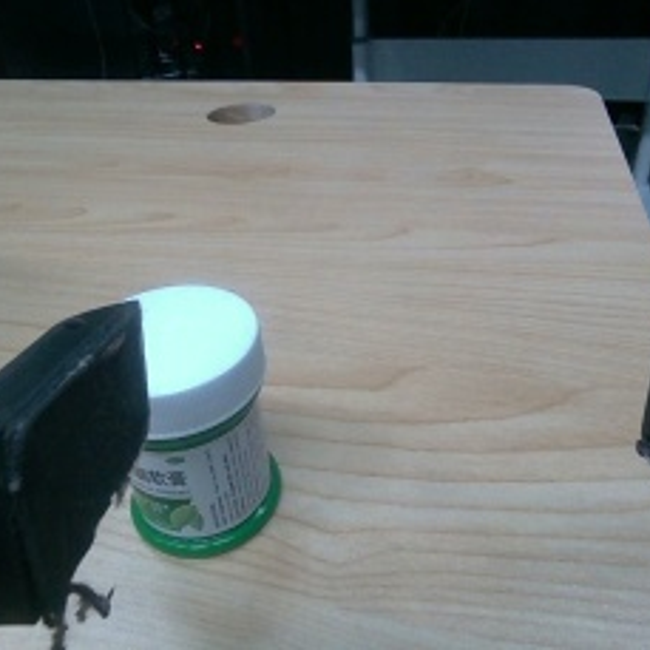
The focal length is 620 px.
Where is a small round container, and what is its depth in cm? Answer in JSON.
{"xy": [208, 472], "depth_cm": 13.6}
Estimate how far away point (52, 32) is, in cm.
162.9
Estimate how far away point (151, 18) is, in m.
1.68
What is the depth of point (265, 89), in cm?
48.9
